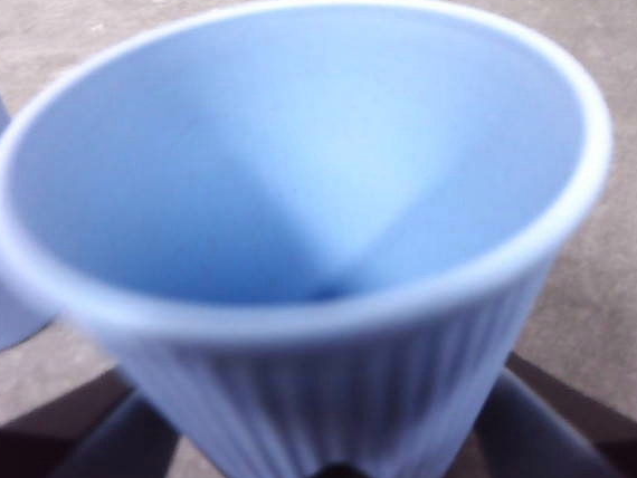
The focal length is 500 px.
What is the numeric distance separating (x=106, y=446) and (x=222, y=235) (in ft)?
0.171

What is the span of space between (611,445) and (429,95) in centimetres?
6.5

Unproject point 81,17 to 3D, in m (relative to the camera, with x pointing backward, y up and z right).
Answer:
(-0.476, 0.206, -0.220)

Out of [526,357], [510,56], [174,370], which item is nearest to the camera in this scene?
[174,370]

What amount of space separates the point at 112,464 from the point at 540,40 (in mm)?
92

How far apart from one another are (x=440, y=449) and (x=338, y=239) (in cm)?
5.7

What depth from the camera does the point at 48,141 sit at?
82 mm

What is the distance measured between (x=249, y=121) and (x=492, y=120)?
0.167 ft

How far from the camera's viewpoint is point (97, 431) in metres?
0.075

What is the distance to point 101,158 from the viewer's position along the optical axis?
91 millimetres

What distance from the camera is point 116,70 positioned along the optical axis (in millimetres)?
92

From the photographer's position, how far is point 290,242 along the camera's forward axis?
0.127m

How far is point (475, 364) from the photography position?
0.063 meters

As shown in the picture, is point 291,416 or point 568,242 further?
point 568,242

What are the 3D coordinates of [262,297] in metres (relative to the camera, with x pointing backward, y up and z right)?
(-0.131, -0.015, -0.015)

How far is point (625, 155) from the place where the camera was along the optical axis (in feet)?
0.726

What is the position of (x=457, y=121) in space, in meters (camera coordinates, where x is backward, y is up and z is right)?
(-0.093, 0.022, 0.026)

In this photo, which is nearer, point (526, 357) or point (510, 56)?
point (510, 56)

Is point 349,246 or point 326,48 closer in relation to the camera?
point 326,48

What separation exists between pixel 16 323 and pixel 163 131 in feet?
0.424

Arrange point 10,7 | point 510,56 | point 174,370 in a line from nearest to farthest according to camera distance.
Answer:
point 174,370 < point 510,56 < point 10,7

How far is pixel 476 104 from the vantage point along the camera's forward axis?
0.289 feet

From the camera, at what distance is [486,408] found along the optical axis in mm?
101
